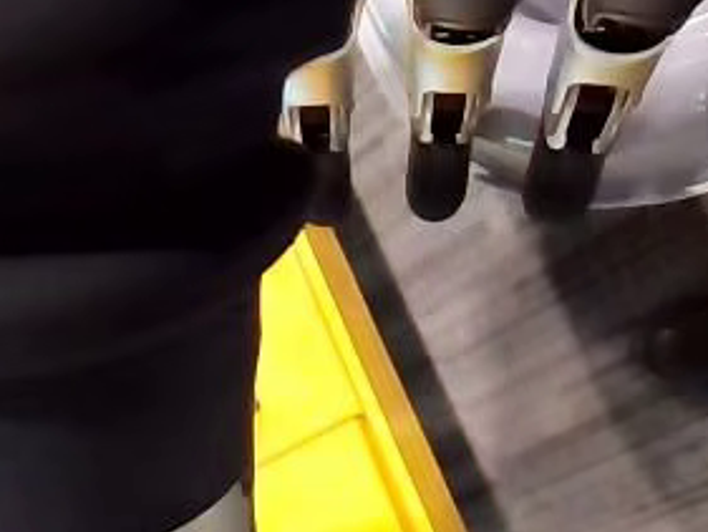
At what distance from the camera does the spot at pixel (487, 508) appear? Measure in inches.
25.2in
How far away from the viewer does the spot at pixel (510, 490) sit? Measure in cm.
63.0cm
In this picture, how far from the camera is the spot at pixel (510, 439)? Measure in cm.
63.6cm
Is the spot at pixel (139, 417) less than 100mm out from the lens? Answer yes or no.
Yes
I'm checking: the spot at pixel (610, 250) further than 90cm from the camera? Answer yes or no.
No
